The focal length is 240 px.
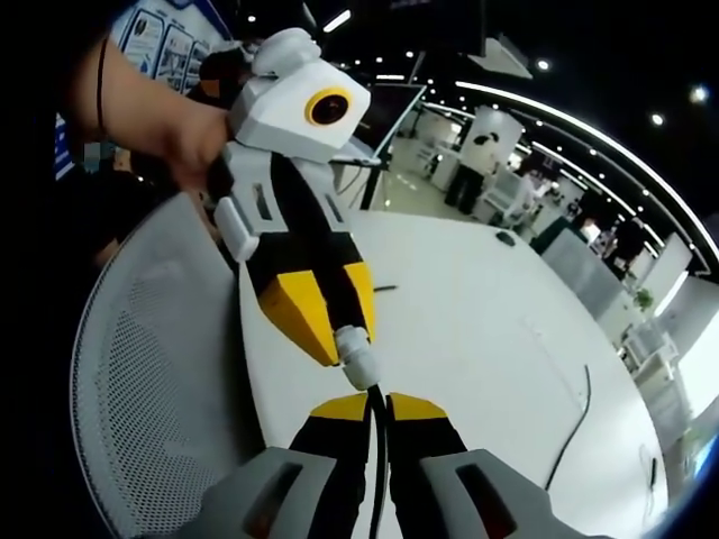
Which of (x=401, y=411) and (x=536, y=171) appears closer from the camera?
(x=401, y=411)

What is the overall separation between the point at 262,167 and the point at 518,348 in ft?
1.741

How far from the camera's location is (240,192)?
9.9cm

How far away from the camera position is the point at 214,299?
0.283m

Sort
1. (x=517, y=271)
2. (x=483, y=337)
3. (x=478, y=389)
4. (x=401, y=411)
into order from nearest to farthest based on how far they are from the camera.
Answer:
(x=401, y=411)
(x=478, y=389)
(x=483, y=337)
(x=517, y=271)

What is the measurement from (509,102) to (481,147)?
6.771ft

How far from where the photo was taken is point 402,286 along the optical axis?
0.458 m

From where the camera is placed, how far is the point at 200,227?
27.5 centimetres

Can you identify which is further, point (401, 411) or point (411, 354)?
point (411, 354)

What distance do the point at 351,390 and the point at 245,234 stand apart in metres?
0.241

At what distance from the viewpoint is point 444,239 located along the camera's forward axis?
0.684m

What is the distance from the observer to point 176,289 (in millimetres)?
209

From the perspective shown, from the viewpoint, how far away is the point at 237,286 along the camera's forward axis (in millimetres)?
353

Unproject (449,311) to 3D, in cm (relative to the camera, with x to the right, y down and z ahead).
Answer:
(15.6, 6.3, 44.7)

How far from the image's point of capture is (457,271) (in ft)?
1.867

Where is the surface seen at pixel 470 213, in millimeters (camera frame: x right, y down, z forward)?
(1552, -1023, 3375)

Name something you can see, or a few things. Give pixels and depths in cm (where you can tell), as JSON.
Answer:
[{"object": "gland", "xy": [354, 357], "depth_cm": 10.8}, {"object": "mesh chair", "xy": [147, 372]}, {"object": "thin black cable", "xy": [380, 432]}]

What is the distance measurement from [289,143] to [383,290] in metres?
0.340
